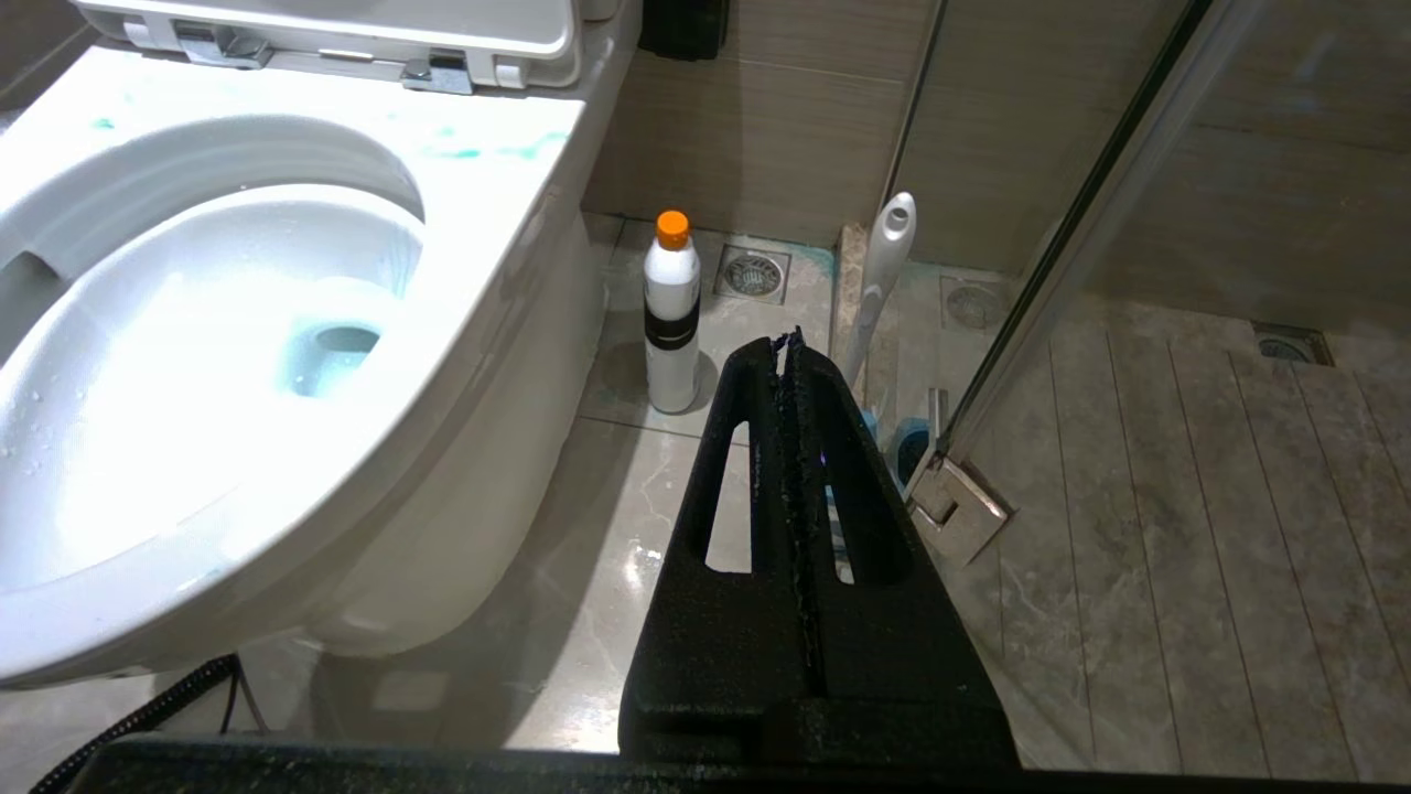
Suppose the picture is shown in a mirror. Does the toilet bowl seen at (277, 529) then appear on the right?
Yes
For a narrow frame that holds only half the photo, left or right, which half should go in so the toilet bowl seen at (277, 529) is included?
Left
